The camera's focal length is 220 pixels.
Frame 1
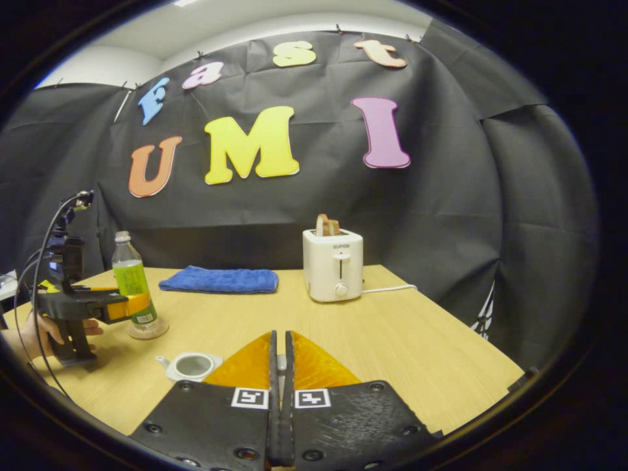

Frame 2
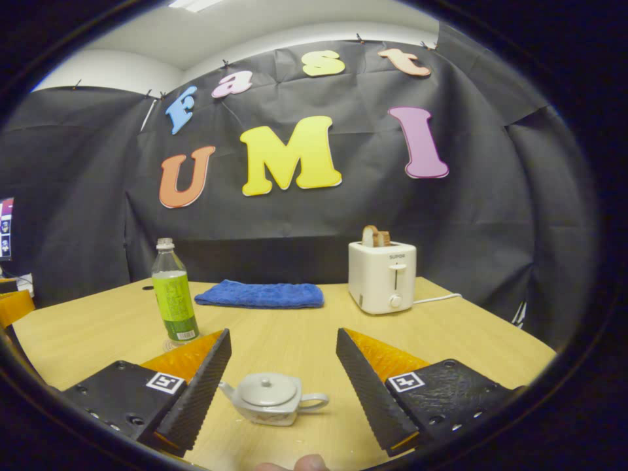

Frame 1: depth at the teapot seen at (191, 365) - 17.0 cm
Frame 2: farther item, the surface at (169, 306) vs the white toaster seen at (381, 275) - The white toaster seen at (381, 275)
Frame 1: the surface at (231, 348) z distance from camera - 28.5 cm
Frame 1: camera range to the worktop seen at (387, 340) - 30.5 cm
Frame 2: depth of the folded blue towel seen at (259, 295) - 56.4 cm
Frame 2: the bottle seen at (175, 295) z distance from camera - 27.0 cm
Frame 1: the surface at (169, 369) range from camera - 14.1 cm
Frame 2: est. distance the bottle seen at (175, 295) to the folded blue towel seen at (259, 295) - 31.3 cm
